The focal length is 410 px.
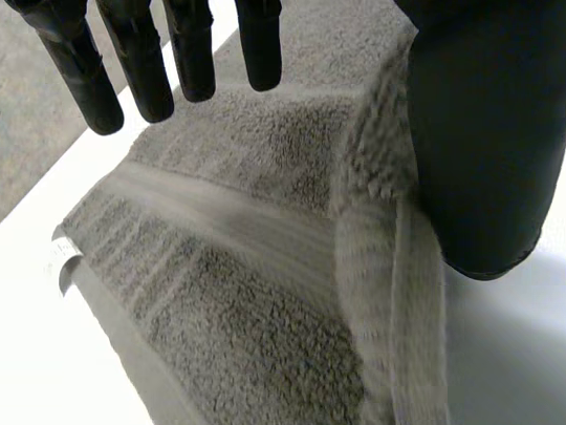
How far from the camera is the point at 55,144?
60.9cm

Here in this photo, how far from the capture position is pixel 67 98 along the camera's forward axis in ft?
1.99

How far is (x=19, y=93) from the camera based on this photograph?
569 mm

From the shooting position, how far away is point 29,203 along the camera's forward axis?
0.56 meters

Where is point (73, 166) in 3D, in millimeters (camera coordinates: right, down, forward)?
(-289, -64, 553)

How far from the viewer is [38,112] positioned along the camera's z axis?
58.8cm

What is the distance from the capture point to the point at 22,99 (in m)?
0.57

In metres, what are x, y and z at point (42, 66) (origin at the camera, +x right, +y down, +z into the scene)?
(-0.353, -0.214, 0.579)

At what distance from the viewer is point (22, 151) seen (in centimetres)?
58.6

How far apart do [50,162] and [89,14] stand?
23.3cm

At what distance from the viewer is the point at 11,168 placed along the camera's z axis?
0.58 m

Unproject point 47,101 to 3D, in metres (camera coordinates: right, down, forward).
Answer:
(-0.352, -0.166, 0.593)

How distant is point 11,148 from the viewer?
57.6cm
